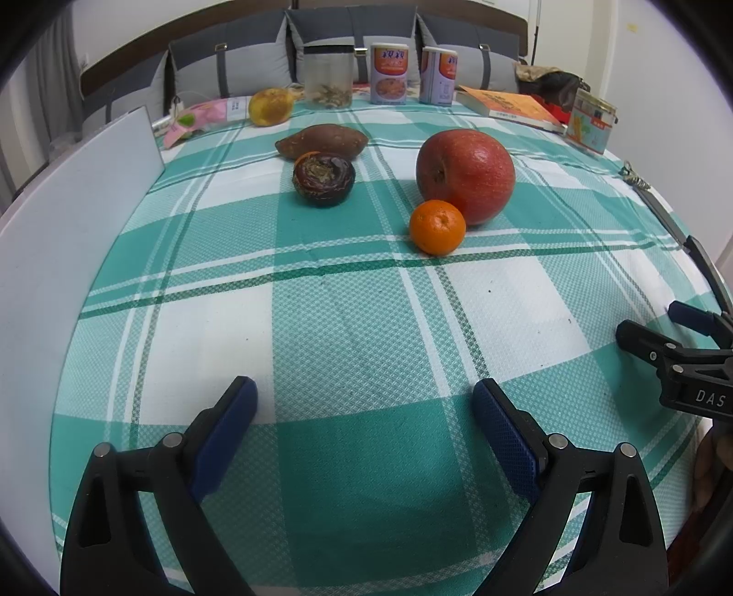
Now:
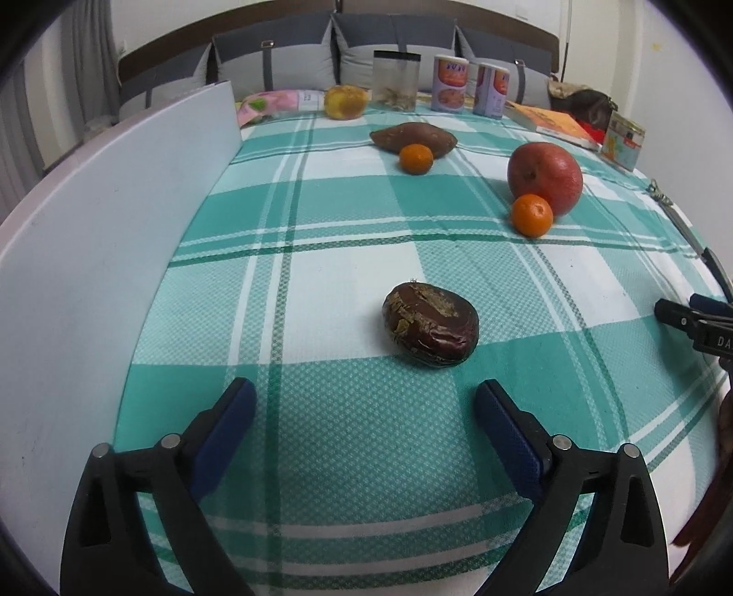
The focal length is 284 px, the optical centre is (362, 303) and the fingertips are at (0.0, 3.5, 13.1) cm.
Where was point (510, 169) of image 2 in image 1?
[419, 168]
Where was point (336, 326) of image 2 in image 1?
[180, 390]
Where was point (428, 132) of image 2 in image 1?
[330, 135]
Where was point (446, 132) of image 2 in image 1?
[356, 131]
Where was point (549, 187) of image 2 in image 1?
[461, 187]
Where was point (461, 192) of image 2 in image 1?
[357, 204]
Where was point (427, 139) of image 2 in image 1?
[328, 143]
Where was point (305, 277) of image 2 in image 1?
[165, 333]
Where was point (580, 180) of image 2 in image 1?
[510, 173]
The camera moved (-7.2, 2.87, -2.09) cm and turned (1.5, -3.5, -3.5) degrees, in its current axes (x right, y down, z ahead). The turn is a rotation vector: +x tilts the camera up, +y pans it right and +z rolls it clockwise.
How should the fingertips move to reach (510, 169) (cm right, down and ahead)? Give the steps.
In image 1: (419, 168)
Lens distortion: too large to triangulate
Depth by eye ~ 19.9 cm
Right of the camera ~ 12.6 cm
Down from the camera ~ -11.4 cm
Offset = (right, down, depth) - fingertips = (12.6, -11.4, 19.9) - (0.0, 3.5, 13.1) = (12.6, -14.9, 6.8) cm
Would the fingertips close on that exact spot? no
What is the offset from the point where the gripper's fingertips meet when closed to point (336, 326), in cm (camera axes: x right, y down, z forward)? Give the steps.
In image 1: (180, 390)
Lens distortion: too large to triangulate
Depth by eye ~ 13.6 cm
Right of the camera = (x - centre x) * depth / focal length = (336 - 362) * 13.6 / 284 = -1.2 cm
Down from the camera = (y - centre y) * depth / focal length = (326 - 303) * 13.6 / 284 = 1.1 cm
Offset = (right, down, depth) - fingertips = (-1.2, 1.1, 13.6) - (0.0, 3.5, 13.1) = (-1.2, -2.4, 0.5) cm
Would the fingertips close on that exact spot? no
